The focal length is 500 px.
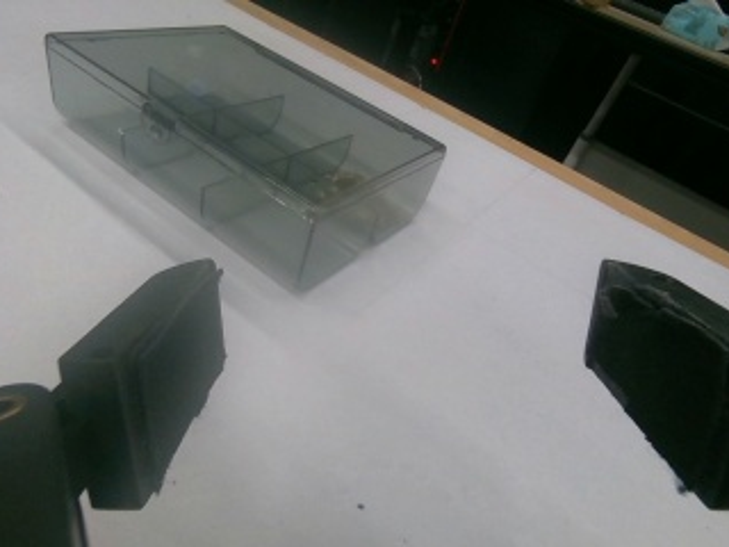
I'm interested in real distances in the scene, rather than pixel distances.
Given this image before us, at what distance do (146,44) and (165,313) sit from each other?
27.8 centimetres

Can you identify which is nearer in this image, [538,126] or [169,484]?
[169,484]

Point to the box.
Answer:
[238,142]

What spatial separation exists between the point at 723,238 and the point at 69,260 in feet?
5.809

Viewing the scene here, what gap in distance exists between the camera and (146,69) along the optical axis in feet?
0.988

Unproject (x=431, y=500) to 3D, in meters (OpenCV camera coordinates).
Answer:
(0.023, 0.077, 0.169)

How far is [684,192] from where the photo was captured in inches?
58.79

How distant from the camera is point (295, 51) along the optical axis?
0.490 metres

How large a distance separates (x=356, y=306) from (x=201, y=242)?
80 millimetres

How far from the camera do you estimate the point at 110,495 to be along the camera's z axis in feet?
0.220

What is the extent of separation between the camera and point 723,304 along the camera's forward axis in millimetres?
335

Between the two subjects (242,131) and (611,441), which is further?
(242,131)

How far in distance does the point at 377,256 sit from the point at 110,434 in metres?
0.208

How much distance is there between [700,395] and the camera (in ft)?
0.234

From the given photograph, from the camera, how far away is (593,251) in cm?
34.0

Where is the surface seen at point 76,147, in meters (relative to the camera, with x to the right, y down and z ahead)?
(-0.155, -0.068, 0.266)

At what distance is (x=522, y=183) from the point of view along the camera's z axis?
0.394 meters

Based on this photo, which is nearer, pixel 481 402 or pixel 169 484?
pixel 169 484
